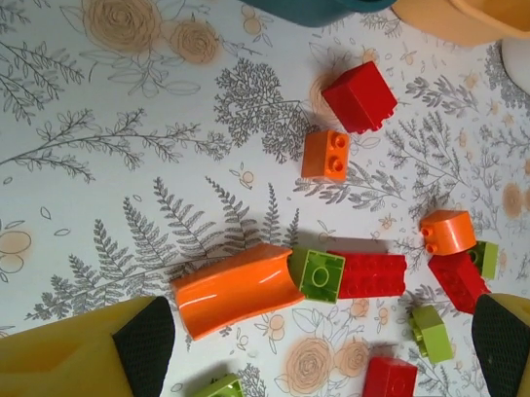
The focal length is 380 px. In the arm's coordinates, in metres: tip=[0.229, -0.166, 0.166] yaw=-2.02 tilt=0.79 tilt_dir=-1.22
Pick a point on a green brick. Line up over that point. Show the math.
Green brick: at (317, 273)
Going straight down, the gripper lands at: (168, 253)
Gap right in the image ≈ 0.093 m
Gap up in the image ≈ -0.021 m
Image right, in the arm's axes = (cos(yaw), sin(yaw)) = (cos(-2.02), sin(-2.02)) = (-0.434, -0.901)
Image up, in the arm's axes = (-sin(yaw), cos(yaw)) = (0.901, -0.434)
Move = gap right * image right + gap up * image up = 0.093 * (-0.434, -0.901) + (-0.021) * (0.901, -0.434) = (-0.059, -0.075) m
Target = tip + move = (0.229, -0.166) + (-0.059, -0.075) = (0.170, -0.241) m
Length of the move = sqrt((-0.059)^2 + (-0.075)^2) = 0.095 m
Lined up before moving (within 0.02 m)? 0.095 >= 0.02, so no
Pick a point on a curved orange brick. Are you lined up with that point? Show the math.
Curved orange brick: at (234, 290)
Going straight down, the gripper lands at: (168, 253)
Gap right in the image ≈ 0.031 m
Gap up in the image ≈ -0.021 m
Image right, in the arm's axes = (cos(yaw), sin(yaw)) = (cos(-2.02), sin(-2.02)) = (-0.434, -0.901)
Image up, in the arm's axes = (-sin(yaw), cos(yaw)) = (0.901, -0.434)
Move = gap right * image right + gap up * image up = 0.031 * (-0.434, -0.901) + (-0.021) * (0.901, -0.434) = (-0.032, -0.019) m
Target = tip + move = (0.229, -0.166) + (-0.032, -0.019) = (0.197, -0.185) m
Length of the move = sqrt((-0.032)^2 + (-0.019)^2) = 0.037 m
Lined up (within 0.02 m)? 0.037 >= 0.02, so no
